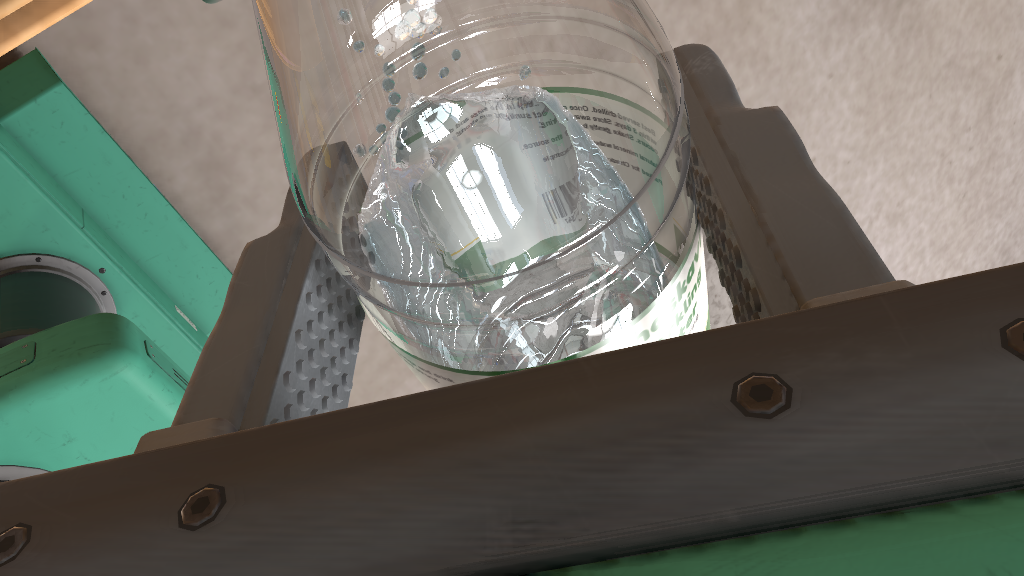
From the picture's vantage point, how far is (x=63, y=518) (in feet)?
0.23

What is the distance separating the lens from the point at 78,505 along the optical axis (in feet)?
0.23

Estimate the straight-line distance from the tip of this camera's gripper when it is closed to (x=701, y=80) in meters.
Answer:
0.04

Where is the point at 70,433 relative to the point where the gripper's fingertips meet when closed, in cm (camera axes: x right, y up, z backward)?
(-33.9, -14.2, -41.5)

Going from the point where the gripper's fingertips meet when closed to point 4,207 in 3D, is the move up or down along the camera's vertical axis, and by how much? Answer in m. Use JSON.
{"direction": "up", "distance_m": 0.075}

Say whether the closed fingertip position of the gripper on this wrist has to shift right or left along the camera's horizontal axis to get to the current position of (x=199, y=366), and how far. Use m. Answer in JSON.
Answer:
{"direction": "left", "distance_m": 0.044}

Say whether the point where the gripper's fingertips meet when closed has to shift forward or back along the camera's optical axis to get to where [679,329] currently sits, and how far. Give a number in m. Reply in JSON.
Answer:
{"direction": "back", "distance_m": 0.020}

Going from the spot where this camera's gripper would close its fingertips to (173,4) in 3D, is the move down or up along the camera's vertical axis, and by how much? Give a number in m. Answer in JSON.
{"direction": "up", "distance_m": 0.423}

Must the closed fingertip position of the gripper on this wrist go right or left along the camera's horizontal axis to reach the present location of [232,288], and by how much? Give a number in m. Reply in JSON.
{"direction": "left", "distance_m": 0.044}

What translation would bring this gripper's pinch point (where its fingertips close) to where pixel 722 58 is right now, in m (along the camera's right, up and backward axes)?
(0.508, 0.523, -1.619)

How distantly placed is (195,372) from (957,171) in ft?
9.23

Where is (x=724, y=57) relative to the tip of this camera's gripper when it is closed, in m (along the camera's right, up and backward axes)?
(0.513, 0.526, -1.621)

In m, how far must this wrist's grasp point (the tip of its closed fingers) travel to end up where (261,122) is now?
1.26

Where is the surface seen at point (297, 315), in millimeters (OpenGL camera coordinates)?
(-32, -4, -109)

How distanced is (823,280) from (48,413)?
0.61 meters

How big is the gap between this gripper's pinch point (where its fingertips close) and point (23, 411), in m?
0.55

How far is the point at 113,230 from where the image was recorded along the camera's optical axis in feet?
3.70

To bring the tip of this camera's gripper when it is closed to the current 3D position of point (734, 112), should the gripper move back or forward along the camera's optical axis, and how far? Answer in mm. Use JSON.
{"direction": "back", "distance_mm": 36}

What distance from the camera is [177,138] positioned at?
1.25 m
